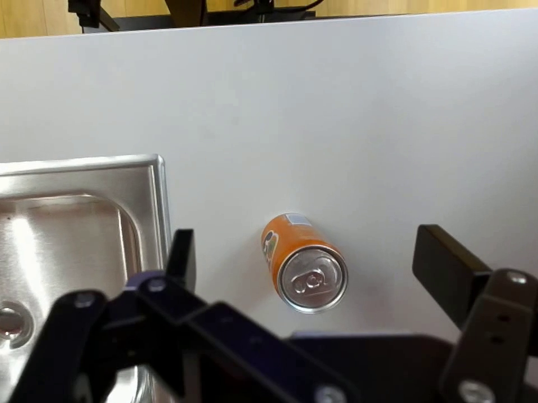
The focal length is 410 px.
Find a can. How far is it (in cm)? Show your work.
Position in the image: (305, 261)
Edge pixels: (276, 290), (326, 240)
Size in the image = sqrt((326 - 276)^2 + (290 - 240)^2) = 71 px
Real size ≈ 5.3 cm
Distance from the camera = focal length * real size / size in the image = 410 * 5.3 / 71 = 30.6 cm
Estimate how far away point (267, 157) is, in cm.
38.8
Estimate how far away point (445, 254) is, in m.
0.139
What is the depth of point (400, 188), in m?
0.396
